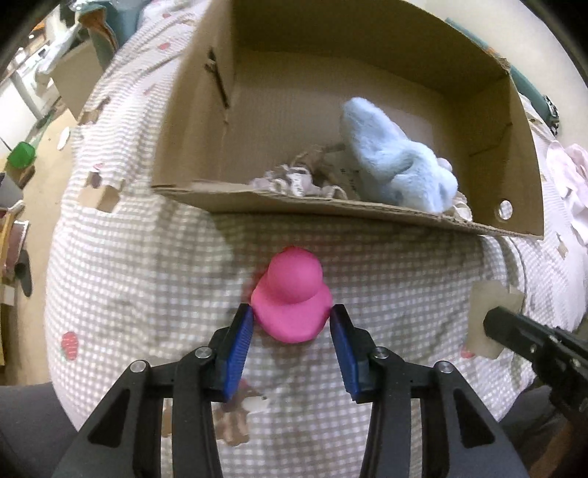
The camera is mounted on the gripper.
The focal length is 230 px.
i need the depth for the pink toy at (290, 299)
approx. 0.11m

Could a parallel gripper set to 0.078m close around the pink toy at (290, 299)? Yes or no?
yes

